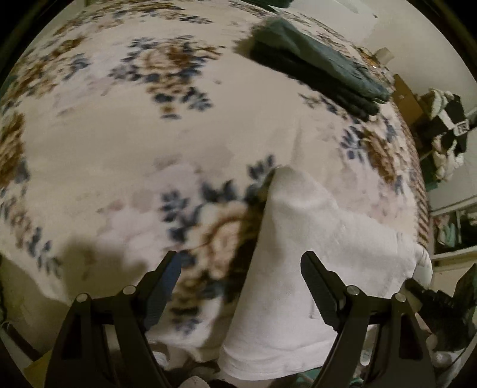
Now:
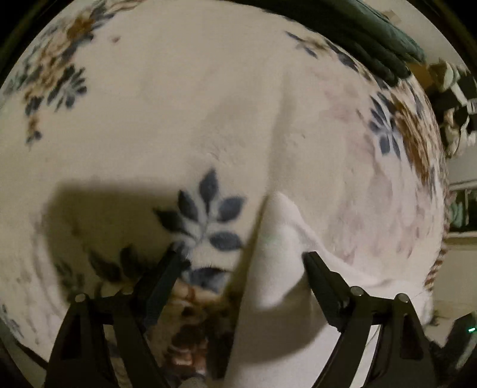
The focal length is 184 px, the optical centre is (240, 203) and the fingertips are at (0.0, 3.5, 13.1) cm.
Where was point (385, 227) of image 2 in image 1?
[355, 198]
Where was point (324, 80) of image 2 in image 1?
[316, 121]
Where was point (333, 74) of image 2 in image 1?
[321, 117]
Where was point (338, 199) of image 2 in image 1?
[324, 175]
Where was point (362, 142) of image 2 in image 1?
[336, 152]
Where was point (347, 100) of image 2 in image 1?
[329, 131]
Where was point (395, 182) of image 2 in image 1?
[359, 175]
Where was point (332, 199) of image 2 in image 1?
[321, 175]
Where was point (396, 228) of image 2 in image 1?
[363, 201]
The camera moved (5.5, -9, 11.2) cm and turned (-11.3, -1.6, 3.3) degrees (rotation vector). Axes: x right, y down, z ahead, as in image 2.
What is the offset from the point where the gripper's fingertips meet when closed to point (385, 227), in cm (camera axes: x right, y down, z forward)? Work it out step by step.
Match in image 1: (355, 198)
Lens distortion: too large to triangulate
Depth by eye ≈ 12.8 cm
Right of the camera ≈ 13.3 cm
Down from the camera ≈ 2.2 cm
Offset = (right, down, depth) − fingertips = (13.3, 2.2, 12.8) − (0.0, 3.5, 13.1) = (13.3, -1.3, -0.3) cm
Between the fingers? no
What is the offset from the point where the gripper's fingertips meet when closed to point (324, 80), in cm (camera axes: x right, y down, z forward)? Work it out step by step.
Match in image 1: (316, 121)
Lens distortion: too large to triangulate
Depth by eye ≈ 11.4 cm
Right of the camera ≈ 6.9 cm
Down from the camera ≈ -10.1 cm
Offset = (right, down, depth) − fingertips = (6.9, -10.1, 11.4) − (0.0, 3.5, 13.1) = (6.9, -13.6, -1.7) cm
Between the fingers? no
